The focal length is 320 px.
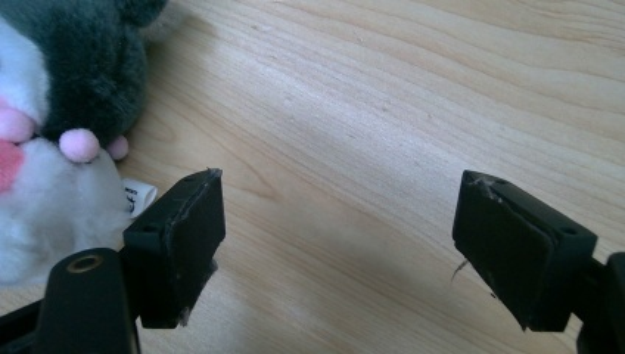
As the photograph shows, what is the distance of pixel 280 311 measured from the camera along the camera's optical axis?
0.125 meters

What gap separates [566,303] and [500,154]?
0.287 ft

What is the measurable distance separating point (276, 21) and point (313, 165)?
0.069 m

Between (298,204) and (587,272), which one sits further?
(298,204)

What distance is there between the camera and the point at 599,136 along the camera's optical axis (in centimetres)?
14.3

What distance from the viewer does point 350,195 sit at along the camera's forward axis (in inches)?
5.26

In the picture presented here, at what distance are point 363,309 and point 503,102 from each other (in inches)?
4.31

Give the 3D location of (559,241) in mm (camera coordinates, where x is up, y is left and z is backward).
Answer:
(-13, -48, -62)

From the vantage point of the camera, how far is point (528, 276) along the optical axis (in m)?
0.068

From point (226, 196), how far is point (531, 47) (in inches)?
6.09

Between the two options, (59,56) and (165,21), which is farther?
(165,21)

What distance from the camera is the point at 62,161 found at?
9.3 centimetres

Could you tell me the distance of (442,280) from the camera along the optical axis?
0.130 meters

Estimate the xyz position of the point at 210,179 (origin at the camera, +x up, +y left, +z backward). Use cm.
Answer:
(-0.1, 2.8, -8.7)

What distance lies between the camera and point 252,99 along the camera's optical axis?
0.454 ft

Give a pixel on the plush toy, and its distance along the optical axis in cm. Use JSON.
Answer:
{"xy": [50, 126], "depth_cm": 9.3}

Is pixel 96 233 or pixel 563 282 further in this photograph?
pixel 96 233

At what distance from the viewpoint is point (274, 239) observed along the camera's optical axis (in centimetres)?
12.9
